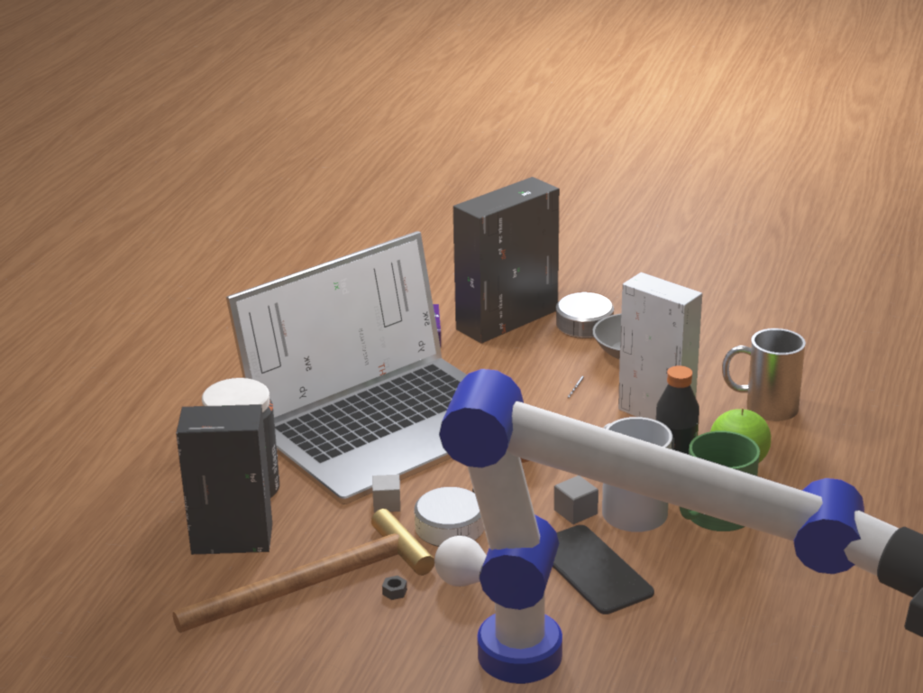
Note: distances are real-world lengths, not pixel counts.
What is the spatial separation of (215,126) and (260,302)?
3.595ft

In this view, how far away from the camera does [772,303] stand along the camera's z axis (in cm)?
246.5

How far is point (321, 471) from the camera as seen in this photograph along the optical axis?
2.069m

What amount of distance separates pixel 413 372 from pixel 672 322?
0.397m

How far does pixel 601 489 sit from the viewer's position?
2.044 meters

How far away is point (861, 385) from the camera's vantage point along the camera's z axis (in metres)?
2.251

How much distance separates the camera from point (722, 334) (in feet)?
7.827

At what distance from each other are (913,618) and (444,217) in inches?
53.13

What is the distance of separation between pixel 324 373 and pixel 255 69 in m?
1.382

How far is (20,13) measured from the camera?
148.66 inches

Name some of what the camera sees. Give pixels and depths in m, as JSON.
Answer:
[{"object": "mug", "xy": [771, 374], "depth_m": 2.142}, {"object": "laptop", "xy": [351, 365], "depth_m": 2.227}]

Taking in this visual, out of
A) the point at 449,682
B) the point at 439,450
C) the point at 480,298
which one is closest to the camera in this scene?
the point at 449,682

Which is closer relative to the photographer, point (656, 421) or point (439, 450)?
point (656, 421)

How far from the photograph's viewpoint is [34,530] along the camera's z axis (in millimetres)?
1991

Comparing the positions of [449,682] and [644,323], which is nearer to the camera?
[449,682]

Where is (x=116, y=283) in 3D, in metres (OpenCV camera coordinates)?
(-0.543, -0.099, 2.564)

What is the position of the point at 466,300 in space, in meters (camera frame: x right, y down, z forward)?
(0.007, -0.066, 2.365)

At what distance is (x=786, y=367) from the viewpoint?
2.135 metres
